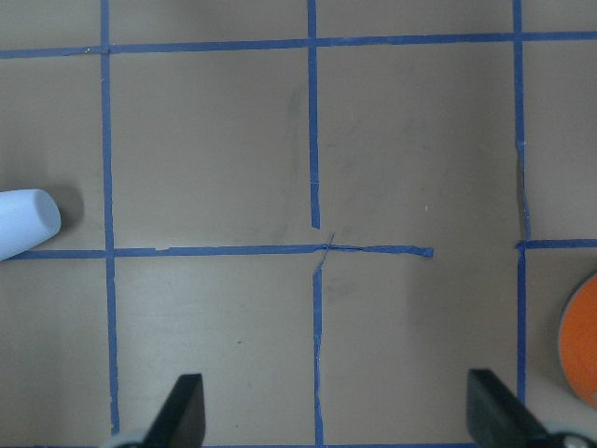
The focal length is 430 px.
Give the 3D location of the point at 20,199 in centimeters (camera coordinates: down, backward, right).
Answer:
(-2.8, -45.7, -29.6)

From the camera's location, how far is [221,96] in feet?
1.653

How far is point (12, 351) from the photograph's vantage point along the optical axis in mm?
516

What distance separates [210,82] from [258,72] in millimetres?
58

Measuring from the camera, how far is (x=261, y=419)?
511 millimetres

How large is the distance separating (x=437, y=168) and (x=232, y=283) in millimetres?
272

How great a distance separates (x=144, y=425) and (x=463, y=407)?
0.378 meters

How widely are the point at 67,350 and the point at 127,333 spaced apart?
75 millimetres

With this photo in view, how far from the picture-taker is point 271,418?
51.1 cm

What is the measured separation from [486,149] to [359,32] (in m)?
0.199

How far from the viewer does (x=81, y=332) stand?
1.685 ft

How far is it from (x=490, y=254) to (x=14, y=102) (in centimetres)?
58.6

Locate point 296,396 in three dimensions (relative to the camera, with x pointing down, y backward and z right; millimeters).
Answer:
(201, -510, -4)

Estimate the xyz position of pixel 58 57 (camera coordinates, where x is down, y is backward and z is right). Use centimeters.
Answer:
(-19.8, -50.7, -28.4)

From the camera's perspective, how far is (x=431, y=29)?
1.630 feet

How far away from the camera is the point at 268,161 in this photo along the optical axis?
504 millimetres

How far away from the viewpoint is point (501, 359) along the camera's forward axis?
50.4 centimetres

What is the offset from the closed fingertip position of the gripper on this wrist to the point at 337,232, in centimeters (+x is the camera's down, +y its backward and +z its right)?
(-4.9, -34.4, 3.1)

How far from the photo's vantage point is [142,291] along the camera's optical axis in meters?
0.511

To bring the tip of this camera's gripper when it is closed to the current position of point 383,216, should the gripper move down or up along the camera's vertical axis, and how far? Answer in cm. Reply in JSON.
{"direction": "up", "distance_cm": 6.9}

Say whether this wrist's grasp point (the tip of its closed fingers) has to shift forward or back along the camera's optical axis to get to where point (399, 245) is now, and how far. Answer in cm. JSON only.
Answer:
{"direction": "forward", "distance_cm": 34.3}

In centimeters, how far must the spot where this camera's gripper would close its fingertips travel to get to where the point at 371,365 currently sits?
36.9
